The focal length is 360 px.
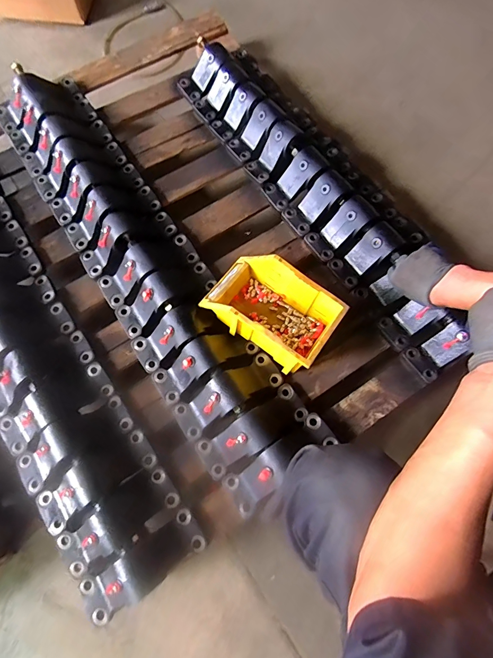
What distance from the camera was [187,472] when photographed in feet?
2.218

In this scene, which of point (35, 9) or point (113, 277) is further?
point (35, 9)

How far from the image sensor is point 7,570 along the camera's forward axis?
73.8 centimetres

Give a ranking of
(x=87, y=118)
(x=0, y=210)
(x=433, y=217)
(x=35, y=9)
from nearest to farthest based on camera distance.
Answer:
(x=0, y=210)
(x=87, y=118)
(x=433, y=217)
(x=35, y=9)

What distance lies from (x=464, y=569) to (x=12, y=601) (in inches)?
34.67

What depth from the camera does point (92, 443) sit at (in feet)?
2.364

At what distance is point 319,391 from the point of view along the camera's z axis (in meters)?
0.735

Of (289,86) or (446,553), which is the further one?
(289,86)

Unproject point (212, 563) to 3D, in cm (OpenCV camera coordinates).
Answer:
(-7.3, 50.3, 75.7)

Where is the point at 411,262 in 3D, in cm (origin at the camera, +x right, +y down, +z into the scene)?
(29.1, -11.7, 63.4)

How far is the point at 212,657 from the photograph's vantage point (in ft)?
2.295

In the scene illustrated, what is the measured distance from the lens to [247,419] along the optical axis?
63.9 cm

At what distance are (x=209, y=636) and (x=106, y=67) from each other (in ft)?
4.781

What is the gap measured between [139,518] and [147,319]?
38.5 centimetres

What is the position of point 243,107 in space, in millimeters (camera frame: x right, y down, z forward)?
(-9, -554, 899)

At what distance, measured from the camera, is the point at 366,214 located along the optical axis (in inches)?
30.07

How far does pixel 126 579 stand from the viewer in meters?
0.558

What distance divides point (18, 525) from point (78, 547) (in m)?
0.258

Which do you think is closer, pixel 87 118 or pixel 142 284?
pixel 142 284

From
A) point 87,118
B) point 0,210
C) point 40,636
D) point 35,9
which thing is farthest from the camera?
point 35,9

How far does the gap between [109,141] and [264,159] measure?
0.401 meters

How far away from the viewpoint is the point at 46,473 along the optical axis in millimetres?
670

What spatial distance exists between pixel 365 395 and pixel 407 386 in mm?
89
